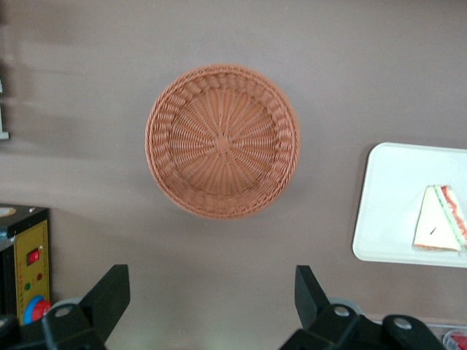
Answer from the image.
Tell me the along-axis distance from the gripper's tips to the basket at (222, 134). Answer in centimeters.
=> Looks like 43.2 cm.
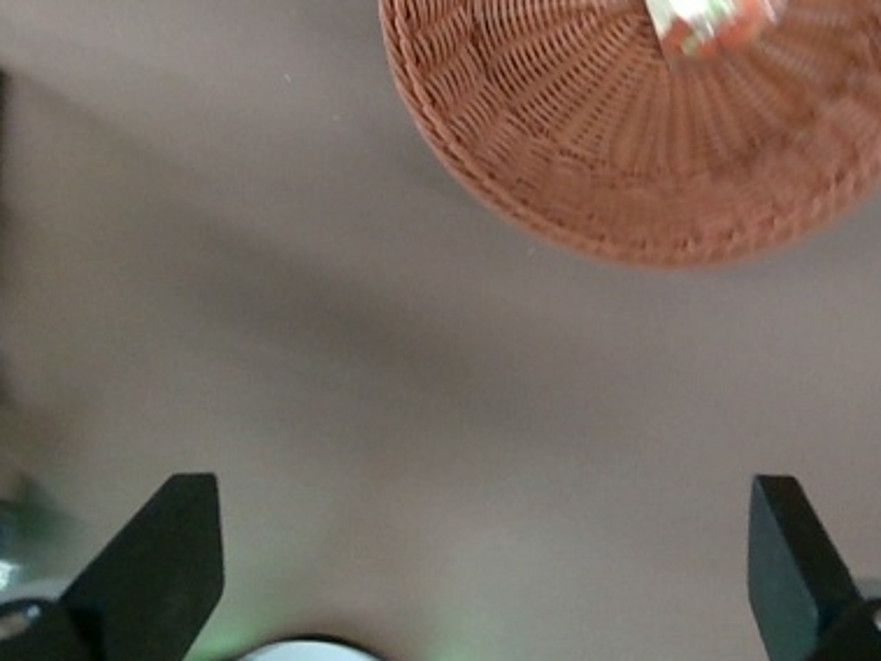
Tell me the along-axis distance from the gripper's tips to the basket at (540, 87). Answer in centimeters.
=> Looks like 36.3 cm.
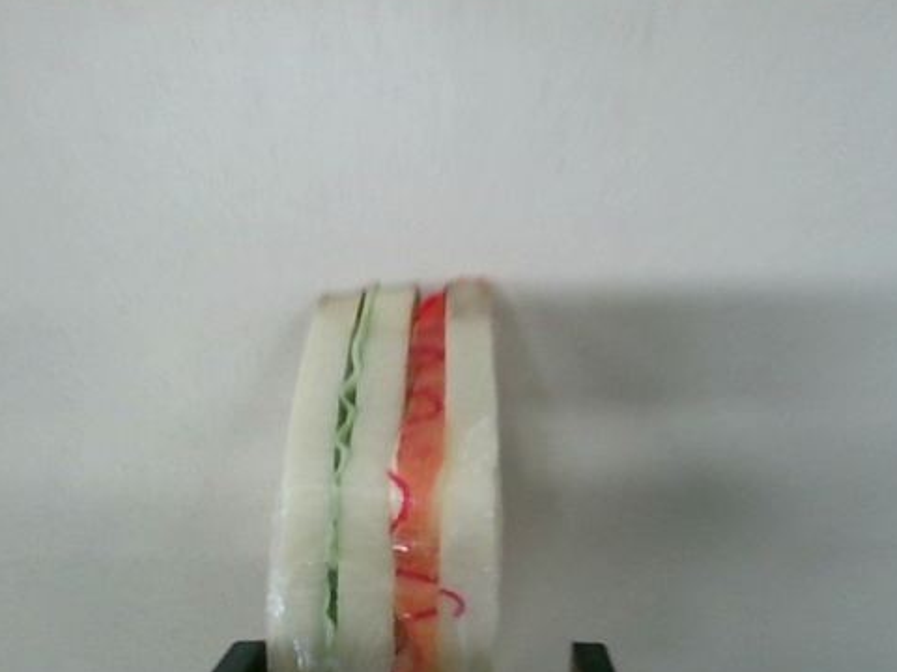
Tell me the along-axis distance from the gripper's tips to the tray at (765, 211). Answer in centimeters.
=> Looks like 4.2 cm.
